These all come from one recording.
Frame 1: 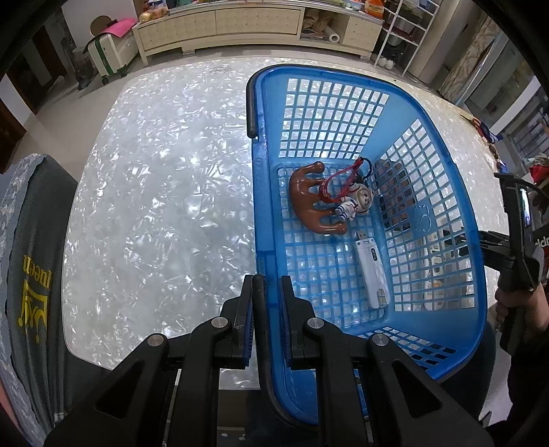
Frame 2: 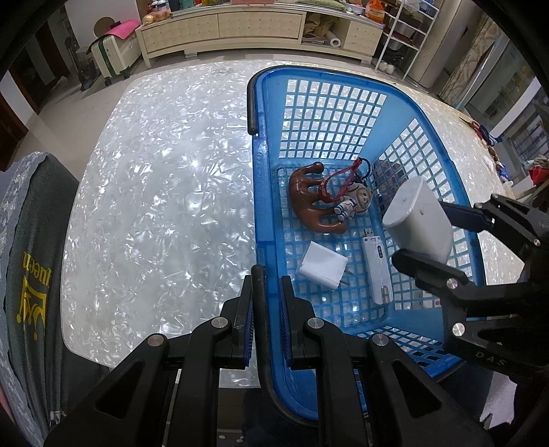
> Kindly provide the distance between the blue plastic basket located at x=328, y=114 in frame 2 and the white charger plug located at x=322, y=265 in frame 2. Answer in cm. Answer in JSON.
{"estimate_cm": 17}
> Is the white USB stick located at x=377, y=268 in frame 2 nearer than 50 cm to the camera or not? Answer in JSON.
{"estimate": true}
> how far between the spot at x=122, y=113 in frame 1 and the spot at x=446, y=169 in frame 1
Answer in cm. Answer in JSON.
{"estimate_cm": 53}
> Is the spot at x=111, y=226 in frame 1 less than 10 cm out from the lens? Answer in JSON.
{"estimate": false}
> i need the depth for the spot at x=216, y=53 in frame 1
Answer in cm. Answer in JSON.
{"estimate_cm": 109}
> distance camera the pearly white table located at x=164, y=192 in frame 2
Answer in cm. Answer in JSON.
{"estimate_cm": 26}
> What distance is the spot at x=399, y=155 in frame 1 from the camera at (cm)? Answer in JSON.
{"estimate_cm": 21}
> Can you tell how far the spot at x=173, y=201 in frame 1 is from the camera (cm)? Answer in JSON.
{"estimate_cm": 25}
